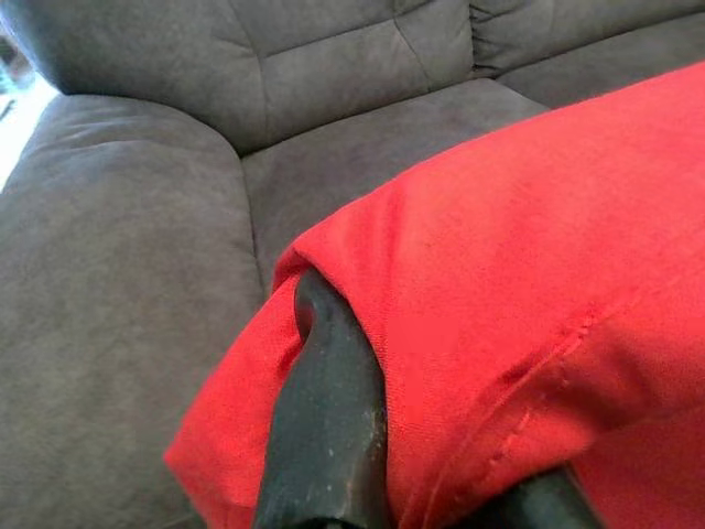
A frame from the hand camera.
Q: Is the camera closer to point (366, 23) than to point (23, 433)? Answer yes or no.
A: No.
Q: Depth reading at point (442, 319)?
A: About 6.0 cm.
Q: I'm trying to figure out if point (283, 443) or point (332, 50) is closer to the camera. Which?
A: Point (283, 443).
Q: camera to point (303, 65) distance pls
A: About 66.3 cm.
